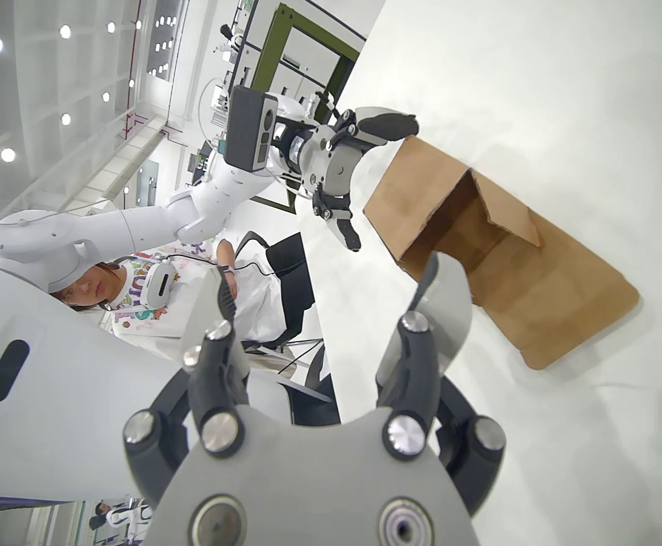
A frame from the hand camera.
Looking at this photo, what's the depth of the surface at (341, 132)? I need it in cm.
23.5 cm

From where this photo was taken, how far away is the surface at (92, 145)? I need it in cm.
451.2 cm

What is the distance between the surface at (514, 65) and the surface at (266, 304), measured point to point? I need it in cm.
83.4 cm

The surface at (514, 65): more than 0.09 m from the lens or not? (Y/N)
Y

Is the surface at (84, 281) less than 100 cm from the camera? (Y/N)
Y

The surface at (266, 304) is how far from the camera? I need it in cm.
86.9 cm

